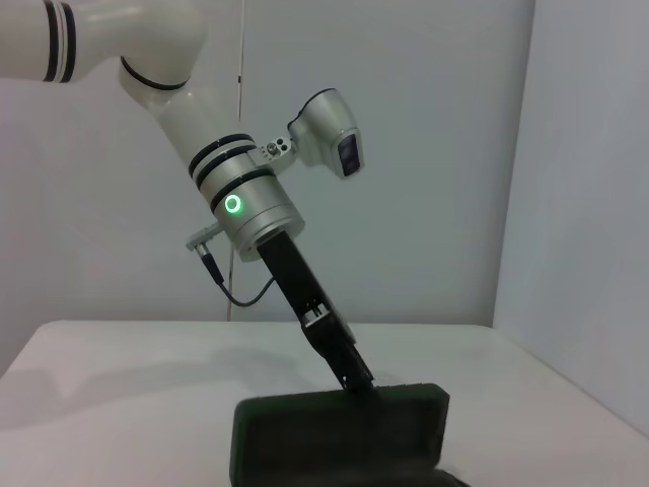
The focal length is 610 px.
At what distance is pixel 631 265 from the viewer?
608 mm

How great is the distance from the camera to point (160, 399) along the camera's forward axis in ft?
1.912

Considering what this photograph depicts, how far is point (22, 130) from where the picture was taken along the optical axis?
0.707 metres

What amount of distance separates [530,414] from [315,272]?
0.328m

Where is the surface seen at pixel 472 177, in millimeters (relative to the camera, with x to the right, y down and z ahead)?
(191, -92, 832)

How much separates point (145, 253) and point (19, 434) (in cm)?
30.4

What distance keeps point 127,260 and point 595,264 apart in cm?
54.6

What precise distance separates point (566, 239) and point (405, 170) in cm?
21.9

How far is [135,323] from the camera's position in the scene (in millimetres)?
768

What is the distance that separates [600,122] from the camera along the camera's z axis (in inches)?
25.98

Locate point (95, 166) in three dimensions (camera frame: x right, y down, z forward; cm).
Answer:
(-27.8, -9.2, 73.2)

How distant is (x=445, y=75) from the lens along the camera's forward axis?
79.1 cm

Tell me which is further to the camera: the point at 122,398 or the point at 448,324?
the point at 448,324

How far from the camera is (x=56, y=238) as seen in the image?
74.4 centimetres

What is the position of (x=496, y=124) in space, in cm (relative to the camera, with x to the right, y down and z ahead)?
(22.0, -16.0, 82.0)

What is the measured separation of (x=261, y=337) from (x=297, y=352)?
60 millimetres

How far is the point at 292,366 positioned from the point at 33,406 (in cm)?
25.9

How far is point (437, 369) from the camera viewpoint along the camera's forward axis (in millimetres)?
715

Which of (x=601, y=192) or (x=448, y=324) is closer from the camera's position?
(x=601, y=192)

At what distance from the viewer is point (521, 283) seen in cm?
80.6
